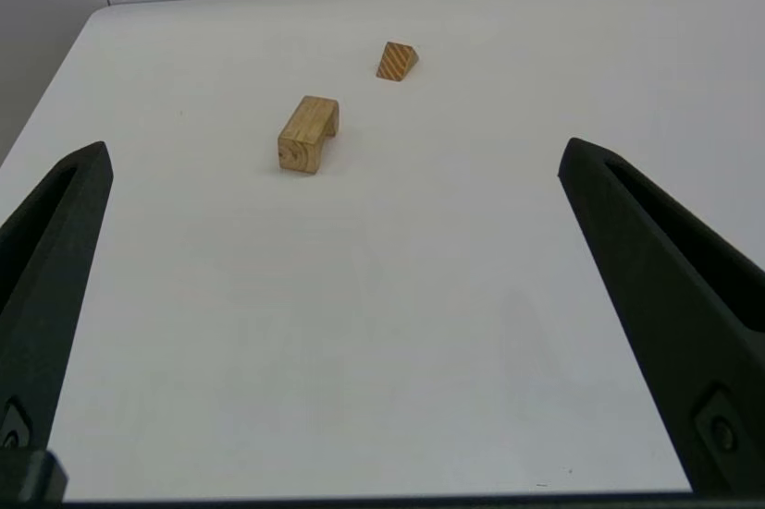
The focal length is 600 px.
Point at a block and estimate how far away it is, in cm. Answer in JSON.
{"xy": [311, 127], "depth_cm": 44.9}
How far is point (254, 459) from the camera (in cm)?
29.2
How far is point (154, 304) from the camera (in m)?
0.369
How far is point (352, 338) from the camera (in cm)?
34.2
